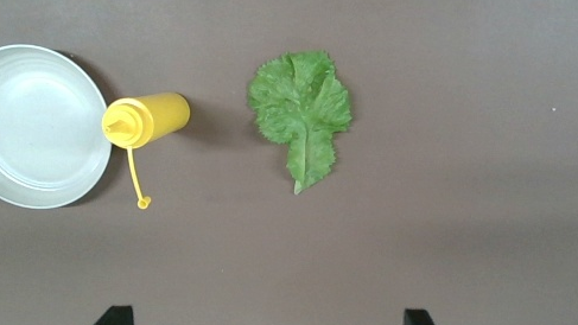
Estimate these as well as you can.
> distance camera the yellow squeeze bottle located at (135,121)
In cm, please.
approximately 41.5 centimeters
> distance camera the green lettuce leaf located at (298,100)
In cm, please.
approximately 53.9 centimeters
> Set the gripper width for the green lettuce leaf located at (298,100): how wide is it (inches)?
approximately 4.2 inches
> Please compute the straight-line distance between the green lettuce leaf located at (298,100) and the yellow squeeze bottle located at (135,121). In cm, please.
approximately 19.5 centimeters
